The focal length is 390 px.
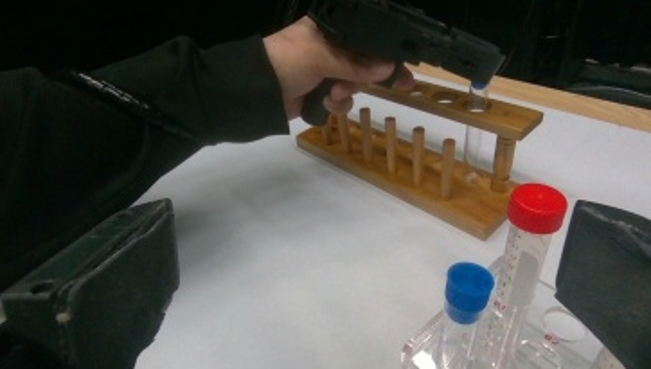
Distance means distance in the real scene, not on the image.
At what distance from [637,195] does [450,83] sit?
31.4 cm

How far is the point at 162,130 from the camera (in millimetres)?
266

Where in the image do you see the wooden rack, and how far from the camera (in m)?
[414, 170], 0.342 m

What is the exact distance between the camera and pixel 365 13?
0.804 feet

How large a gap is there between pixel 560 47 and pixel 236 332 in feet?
5.704

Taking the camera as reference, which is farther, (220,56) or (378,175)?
(378,175)

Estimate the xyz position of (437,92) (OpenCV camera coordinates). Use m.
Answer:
(0.098, -0.080, 0.342)

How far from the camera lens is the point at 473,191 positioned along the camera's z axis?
33.8 centimetres

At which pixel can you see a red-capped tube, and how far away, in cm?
(538, 207), 15.1 cm

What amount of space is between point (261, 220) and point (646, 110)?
0.480 meters

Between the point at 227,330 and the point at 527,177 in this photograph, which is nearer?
the point at 227,330

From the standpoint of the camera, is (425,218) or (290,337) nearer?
(290,337)

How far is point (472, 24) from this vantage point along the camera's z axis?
1.565 metres

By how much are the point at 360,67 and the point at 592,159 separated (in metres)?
0.263

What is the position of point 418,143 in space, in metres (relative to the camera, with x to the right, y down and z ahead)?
(0.077, -0.034, 0.324)

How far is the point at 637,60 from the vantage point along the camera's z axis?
5.974 feet

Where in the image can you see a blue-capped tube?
[468, 292]

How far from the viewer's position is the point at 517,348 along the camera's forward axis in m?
0.167

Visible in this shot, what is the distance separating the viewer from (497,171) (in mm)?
323

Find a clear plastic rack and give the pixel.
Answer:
[423,360]

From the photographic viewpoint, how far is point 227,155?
0.472m
